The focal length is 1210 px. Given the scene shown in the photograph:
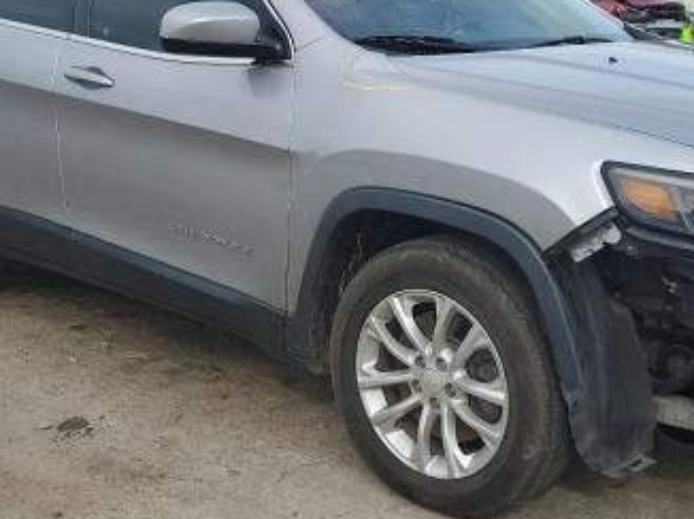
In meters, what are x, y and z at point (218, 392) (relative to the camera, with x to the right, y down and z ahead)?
(-0.47, 0.48, 4.48)

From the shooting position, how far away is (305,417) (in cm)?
424

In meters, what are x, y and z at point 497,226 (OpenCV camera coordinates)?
(0.39, -0.09, 3.12)

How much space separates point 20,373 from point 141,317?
702mm

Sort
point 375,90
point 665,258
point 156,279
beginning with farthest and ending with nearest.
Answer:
point 156,279
point 375,90
point 665,258

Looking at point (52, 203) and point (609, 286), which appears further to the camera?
point (52, 203)

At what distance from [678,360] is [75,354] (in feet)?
8.58

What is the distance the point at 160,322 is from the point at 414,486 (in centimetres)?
202

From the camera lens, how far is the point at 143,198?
13.8ft

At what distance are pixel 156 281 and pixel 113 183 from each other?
387mm

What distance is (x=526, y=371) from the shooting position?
313 centimetres

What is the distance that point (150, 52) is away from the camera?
4140 mm

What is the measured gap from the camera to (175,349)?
4918mm

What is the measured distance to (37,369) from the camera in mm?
4783

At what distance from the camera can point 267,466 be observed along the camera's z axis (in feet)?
12.7

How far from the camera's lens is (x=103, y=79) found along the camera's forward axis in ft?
14.0

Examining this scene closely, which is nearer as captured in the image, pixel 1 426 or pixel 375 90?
pixel 375 90

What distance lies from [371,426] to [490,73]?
1.09m

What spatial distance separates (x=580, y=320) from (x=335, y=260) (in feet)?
2.93

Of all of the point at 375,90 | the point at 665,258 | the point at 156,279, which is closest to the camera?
the point at 665,258

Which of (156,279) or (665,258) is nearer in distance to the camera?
(665,258)

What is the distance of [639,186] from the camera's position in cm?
292

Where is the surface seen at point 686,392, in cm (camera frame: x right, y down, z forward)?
(92, 36, 324)
